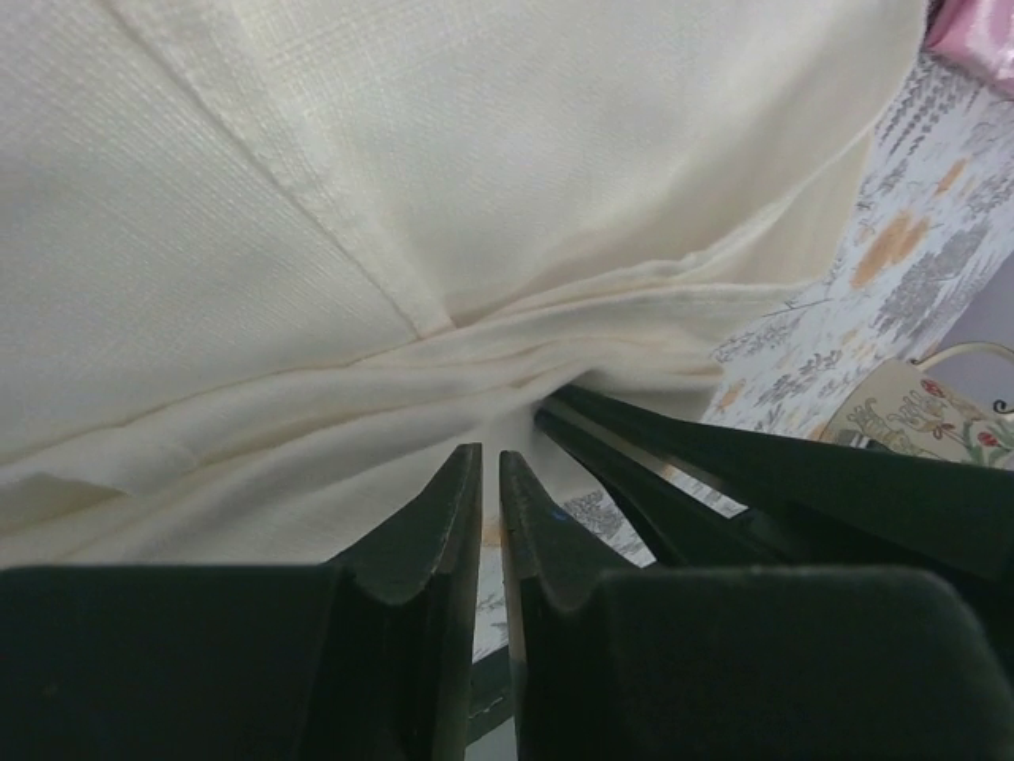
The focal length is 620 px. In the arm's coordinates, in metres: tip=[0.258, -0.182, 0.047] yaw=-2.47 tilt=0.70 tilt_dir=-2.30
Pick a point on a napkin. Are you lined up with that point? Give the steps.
Napkin: at (317, 206)
Going straight down, the gripper lands at: (442, 417)
Error right in the image ≈ -0.018 m
Error up in the image ≈ 0.062 m
Image right, in the arm's axes = (cos(yaw), sin(yaw)) = (cos(-2.47), sin(-2.47)) = (-0.783, -0.622)
Image up, in the arm's axes = (-sin(yaw), cos(yaw)) = (0.622, -0.783)
Move = error right × image right + error up × image up = -0.018 × (-0.783, -0.622) + 0.062 × (0.622, -0.783) = (0.053, -0.037) m
New position = tip + move = (0.258, -0.182) + (0.053, -0.037) = (0.311, -0.219) m
Length of the move = √(0.053² + (-0.037)²) = 0.065 m
Lined up (within 0.02 m)? 0.065 ≥ 0.02, so no
